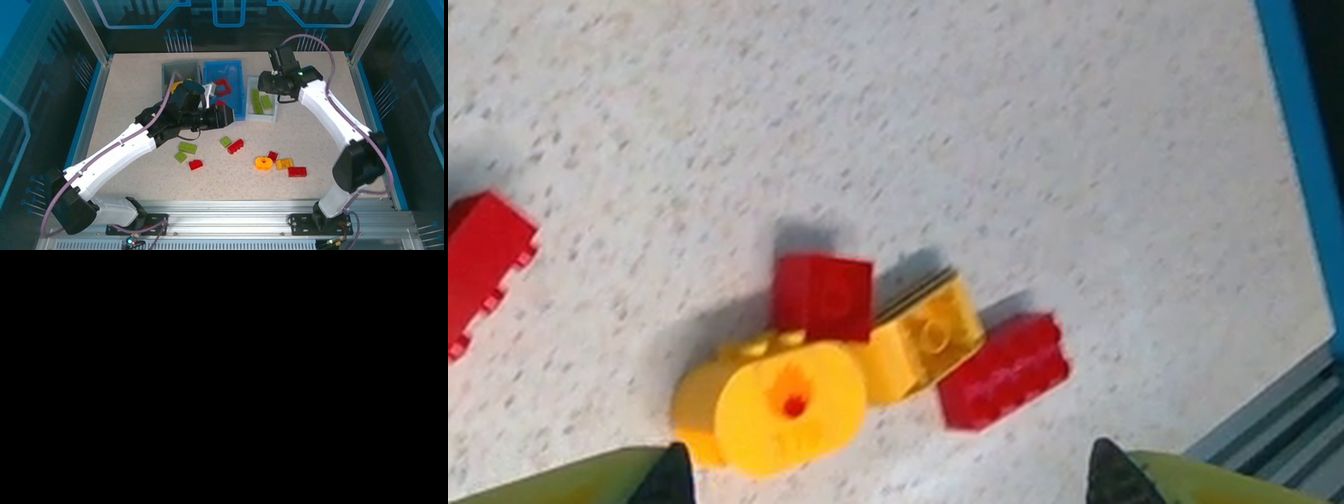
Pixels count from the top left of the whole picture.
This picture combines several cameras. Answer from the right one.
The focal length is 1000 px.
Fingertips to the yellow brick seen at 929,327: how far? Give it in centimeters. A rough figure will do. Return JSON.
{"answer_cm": 31}

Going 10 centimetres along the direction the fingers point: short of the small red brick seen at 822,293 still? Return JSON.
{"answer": true}

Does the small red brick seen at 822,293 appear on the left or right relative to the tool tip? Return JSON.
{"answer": "left"}

